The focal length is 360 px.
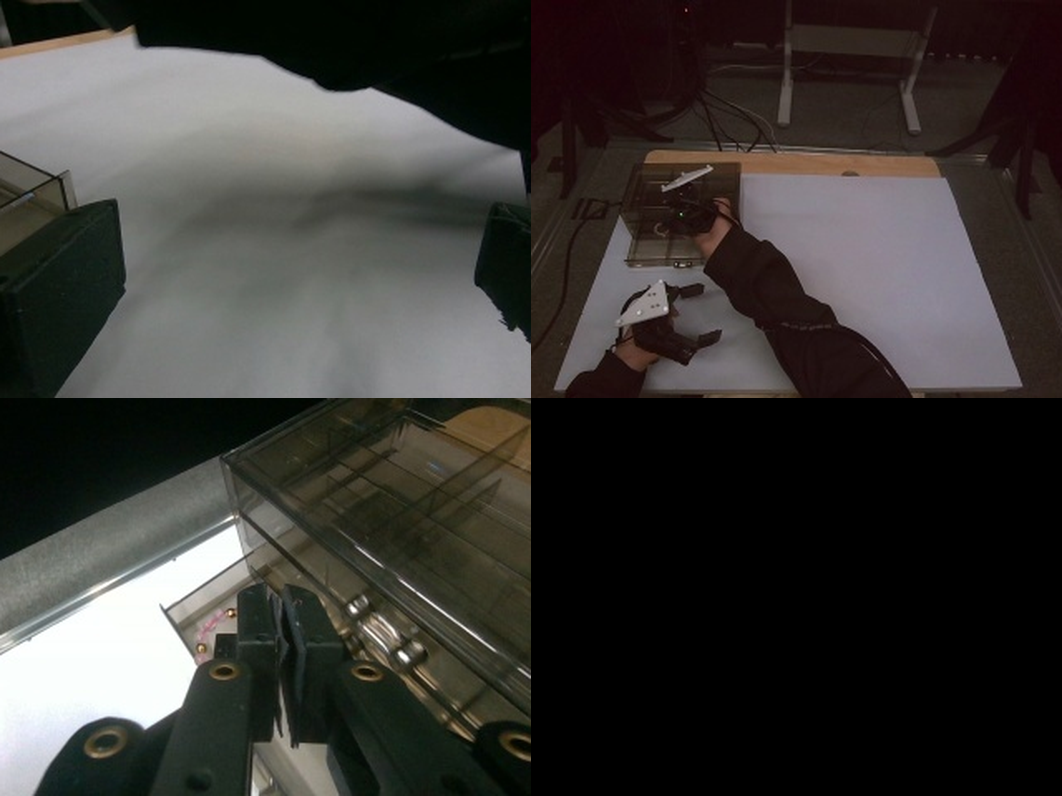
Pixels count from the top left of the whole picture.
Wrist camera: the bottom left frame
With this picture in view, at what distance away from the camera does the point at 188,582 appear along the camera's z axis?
276mm

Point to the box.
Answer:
[420, 523]

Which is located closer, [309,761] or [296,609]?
[296,609]

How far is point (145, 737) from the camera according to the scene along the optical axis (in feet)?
0.196

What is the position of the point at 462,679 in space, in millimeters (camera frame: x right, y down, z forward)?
(64, 27, 123)

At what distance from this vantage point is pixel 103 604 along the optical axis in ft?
0.898

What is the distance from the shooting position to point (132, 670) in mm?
239

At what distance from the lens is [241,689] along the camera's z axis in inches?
2.59

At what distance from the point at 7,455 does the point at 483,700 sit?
1.106 metres

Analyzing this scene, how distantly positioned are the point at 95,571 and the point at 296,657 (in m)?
1.158

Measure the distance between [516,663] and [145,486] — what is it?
123.0 cm

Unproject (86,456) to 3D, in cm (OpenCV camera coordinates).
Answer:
(-50.3, -39.6, 97.6)

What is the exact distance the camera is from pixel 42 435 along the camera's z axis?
870mm

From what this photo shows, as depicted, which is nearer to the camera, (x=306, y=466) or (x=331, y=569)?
(x=331, y=569)

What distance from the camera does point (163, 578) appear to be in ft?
0.925

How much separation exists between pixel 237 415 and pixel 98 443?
0.436 metres

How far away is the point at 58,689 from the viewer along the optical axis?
9.35 inches

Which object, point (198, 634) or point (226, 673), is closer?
point (226, 673)
